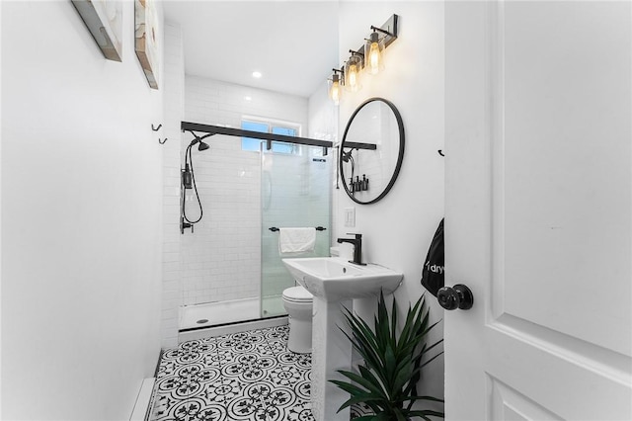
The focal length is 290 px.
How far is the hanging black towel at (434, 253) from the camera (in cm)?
120.2
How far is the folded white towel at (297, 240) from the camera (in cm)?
289.1
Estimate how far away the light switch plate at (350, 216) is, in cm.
208.4
